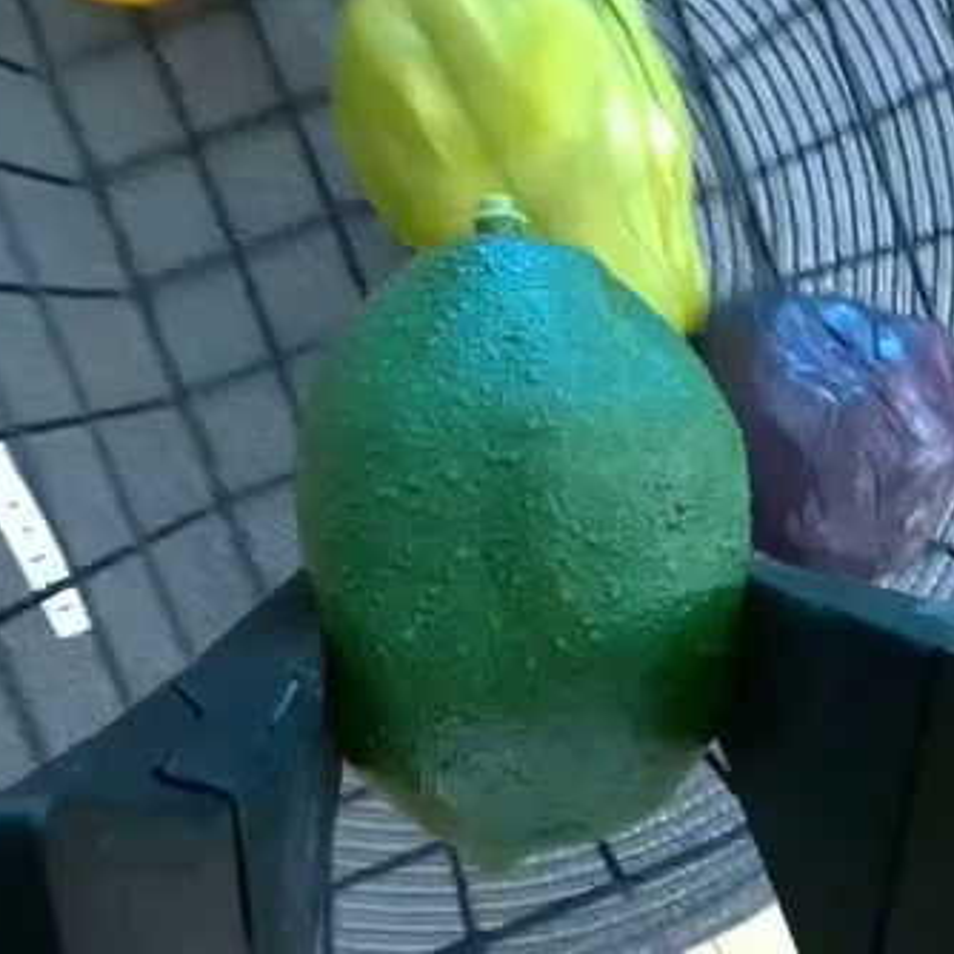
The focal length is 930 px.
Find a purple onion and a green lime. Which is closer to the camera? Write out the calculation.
Purple onion: pixel (855, 438), depth: about 19.2 cm
Green lime: pixel (518, 544), depth: about 8.2 cm
Depths: 8.2 < 19.2
Answer: green lime
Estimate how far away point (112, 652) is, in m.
0.233
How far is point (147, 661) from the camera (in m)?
0.234
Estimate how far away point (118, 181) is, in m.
0.229
